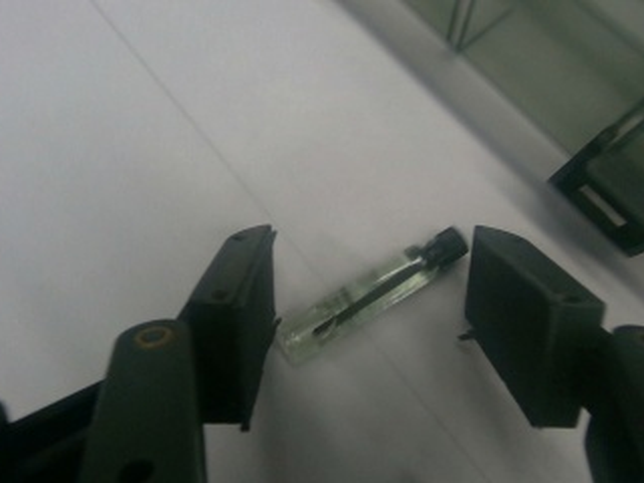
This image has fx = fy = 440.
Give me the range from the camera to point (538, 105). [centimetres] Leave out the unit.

11.1

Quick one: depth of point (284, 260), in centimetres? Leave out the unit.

11.8

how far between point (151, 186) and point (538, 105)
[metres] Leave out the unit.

0.108

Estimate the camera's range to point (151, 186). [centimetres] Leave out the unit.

12.7

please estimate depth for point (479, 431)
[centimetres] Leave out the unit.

10.4

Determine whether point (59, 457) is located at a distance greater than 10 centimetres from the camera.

no

